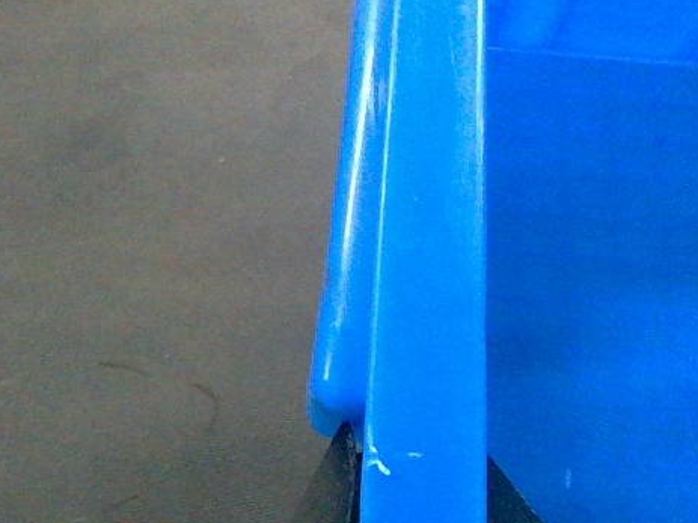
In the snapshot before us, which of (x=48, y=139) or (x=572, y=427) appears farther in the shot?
(x=48, y=139)

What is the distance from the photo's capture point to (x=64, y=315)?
0.431 m

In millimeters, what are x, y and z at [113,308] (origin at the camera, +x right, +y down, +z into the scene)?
(-171, 34, 439)

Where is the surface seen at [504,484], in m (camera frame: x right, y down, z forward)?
(0.021, 0.030, 0.081)

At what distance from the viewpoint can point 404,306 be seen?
0.251 feet

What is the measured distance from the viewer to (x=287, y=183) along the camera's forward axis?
53.6cm

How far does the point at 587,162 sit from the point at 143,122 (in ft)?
1.498

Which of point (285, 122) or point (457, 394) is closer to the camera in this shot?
point (457, 394)

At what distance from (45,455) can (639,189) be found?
1.151ft

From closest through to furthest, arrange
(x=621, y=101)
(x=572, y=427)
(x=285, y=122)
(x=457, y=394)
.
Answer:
(x=457, y=394) → (x=572, y=427) → (x=621, y=101) → (x=285, y=122)

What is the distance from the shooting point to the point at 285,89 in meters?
0.639

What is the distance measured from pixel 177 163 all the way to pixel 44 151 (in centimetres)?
12.6

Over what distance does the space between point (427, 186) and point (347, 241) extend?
0.53 inches

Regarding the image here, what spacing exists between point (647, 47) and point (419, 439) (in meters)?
0.277

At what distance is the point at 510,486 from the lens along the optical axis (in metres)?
0.081

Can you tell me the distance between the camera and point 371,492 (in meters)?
0.069

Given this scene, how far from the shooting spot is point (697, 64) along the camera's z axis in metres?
0.295

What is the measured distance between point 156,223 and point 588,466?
393mm

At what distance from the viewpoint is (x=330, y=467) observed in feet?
0.274

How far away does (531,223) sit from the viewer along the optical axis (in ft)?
0.865

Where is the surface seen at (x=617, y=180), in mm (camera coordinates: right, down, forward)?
(119, -36, 273)

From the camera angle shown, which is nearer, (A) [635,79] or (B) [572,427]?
(B) [572,427]

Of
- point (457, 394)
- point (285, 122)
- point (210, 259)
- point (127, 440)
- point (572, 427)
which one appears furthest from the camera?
point (285, 122)
